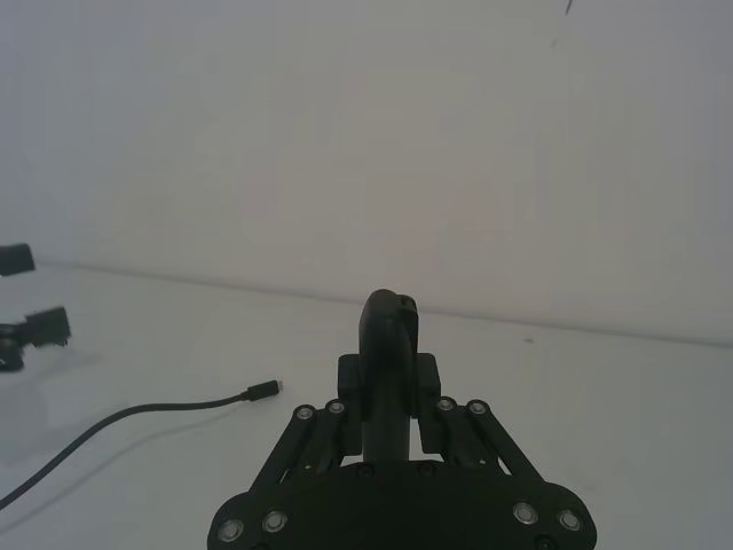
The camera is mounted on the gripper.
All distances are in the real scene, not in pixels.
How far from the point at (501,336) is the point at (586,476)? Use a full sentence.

From the point at (586,476) to the point at (501,336) it is 189mm.

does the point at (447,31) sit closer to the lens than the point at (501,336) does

yep

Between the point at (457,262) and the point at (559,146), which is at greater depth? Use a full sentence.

Seen from the camera, of the point at (457,262) and the point at (559,146) the further one is the point at (457,262).

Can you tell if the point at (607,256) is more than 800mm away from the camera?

nope

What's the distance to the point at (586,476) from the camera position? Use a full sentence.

The camera depth at the point at (586,476) is 378mm.

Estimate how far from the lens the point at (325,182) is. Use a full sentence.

Measured from the camera, the point at (325,182) is 545mm away.

